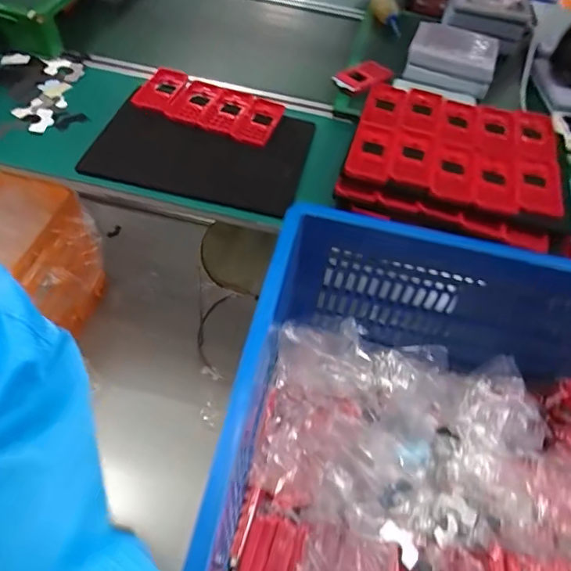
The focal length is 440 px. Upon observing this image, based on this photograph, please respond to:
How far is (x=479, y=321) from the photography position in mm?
715

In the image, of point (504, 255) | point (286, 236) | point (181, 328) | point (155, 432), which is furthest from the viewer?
point (181, 328)

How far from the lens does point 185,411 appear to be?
4.047 ft

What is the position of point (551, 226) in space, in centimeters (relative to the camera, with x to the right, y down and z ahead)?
(37.2, -8.3, 61.5)

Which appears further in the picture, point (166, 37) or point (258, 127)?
point (166, 37)

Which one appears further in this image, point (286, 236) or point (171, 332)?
point (171, 332)

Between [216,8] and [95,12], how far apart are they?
0.343 m

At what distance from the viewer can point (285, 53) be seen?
1053 millimetres

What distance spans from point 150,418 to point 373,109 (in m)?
0.972

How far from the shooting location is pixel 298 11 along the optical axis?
1085 millimetres

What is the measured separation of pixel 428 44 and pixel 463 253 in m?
0.527

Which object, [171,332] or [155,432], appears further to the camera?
[171,332]

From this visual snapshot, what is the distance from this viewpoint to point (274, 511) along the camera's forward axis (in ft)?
2.110

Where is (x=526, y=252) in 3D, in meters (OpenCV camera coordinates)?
(0.333, -0.046, 0.606)

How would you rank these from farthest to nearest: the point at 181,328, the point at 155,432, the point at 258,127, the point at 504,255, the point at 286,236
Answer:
the point at 181,328
the point at 155,432
the point at 258,127
the point at 286,236
the point at 504,255

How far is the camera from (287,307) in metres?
0.787

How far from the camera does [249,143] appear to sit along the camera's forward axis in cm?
76.7

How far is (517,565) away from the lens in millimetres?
552

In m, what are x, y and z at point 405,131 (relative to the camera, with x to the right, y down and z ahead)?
(0.192, -0.245, 0.702)

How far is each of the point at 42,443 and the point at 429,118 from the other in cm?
72.9

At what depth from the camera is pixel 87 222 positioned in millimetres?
1193

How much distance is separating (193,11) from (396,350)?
3.354ft

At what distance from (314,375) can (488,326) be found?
0.981ft
